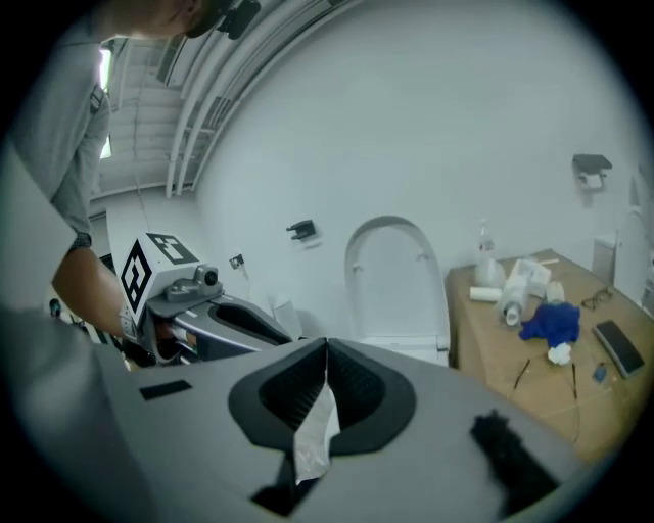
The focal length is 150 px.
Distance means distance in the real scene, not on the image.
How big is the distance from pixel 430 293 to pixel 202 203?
2.956 metres

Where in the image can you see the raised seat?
(393, 276)

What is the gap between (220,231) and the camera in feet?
5.875

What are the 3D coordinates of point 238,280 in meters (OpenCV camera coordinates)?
(-1.216, 0.266, 1.860)

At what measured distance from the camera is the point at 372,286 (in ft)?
2.002

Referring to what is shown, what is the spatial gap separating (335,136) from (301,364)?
1.032m

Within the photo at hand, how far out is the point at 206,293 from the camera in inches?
5.42

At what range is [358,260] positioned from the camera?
62.9 cm

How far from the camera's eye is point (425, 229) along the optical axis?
2.223 feet

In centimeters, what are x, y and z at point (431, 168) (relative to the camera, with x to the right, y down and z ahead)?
(47.4, -43.2, 57.9)

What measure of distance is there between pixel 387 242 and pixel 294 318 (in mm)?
932

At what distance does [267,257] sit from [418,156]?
136.8cm

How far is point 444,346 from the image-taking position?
17.61 inches

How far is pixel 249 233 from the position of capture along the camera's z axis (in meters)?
1.425

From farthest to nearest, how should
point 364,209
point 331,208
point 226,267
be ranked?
point 226,267 → point 331,208 → point 364,209

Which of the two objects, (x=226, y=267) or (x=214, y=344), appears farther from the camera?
(x=226, y=267)

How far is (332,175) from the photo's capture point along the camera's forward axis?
2.760 feet

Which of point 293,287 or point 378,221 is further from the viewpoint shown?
point 293,287
